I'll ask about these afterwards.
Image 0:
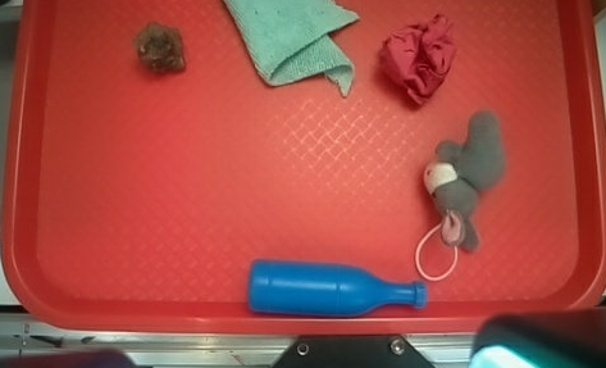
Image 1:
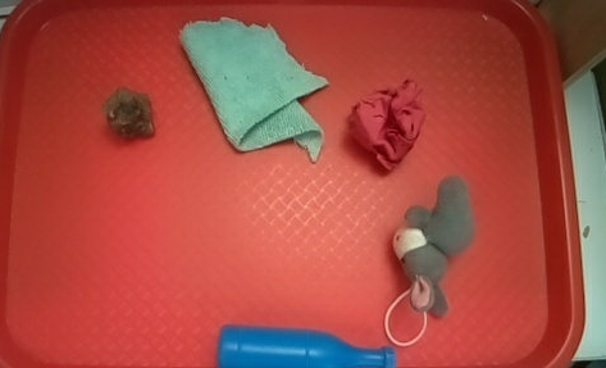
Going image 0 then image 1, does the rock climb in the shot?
No
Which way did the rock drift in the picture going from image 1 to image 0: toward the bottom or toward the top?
Toward the top
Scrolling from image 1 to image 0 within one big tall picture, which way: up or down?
Down
